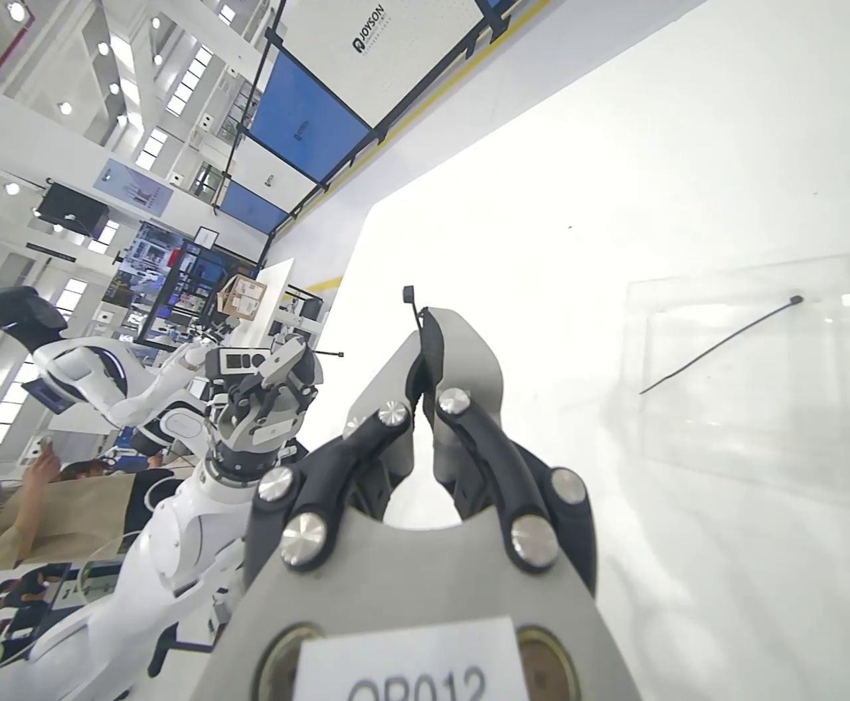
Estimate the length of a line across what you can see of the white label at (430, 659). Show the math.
Real span ≈ 3.2 cm
Edge pixels: (299, 659), (519, 659)
Apparent span = 519 - 299 = 220 px
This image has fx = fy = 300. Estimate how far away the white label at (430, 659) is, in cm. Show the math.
Depth = focal length * real span / apparent span = 300 * 3.2 / 220 = 4.4 cm
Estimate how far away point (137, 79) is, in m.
3.882
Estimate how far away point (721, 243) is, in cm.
21.7
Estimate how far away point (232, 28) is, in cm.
368.6
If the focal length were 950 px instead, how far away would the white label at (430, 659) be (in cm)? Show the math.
Depth = focal length * real span / apparent span = 950 * 3.2 / 220 = 13.8 cm
